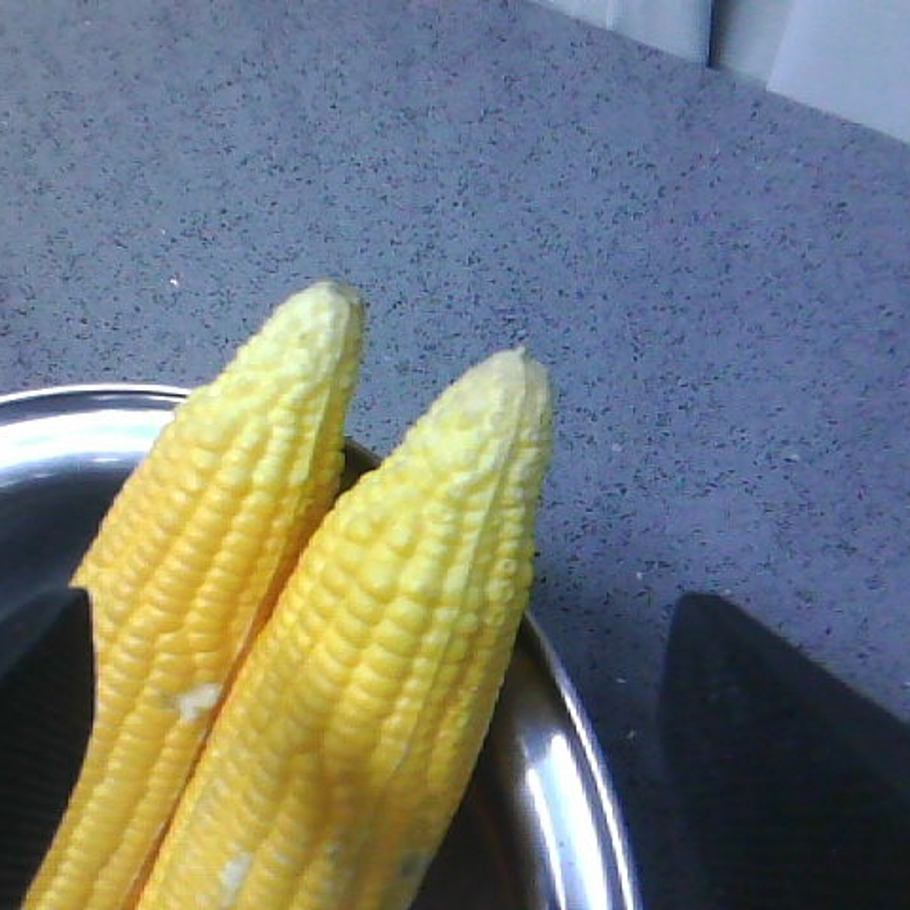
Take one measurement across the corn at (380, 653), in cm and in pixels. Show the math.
Physical span ~ 4.3 cm
Edge pixels: (277, 607), (493, 703)
Span in the image = sqrt((493 - 277)**2 + (703 - 607)**2) = 236 px
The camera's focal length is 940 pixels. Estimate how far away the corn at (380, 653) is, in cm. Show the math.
Distance = focal length * physical span / span in the image = 940 * 4.3 / 236 = 17.1 cm
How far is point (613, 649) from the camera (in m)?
0.316
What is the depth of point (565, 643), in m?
0.318
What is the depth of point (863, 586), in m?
0.317
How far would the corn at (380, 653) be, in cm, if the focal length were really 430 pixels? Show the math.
Distance = focal length * physical span / span in the image = 430 * 4.3 / 236 = 7.8 cm
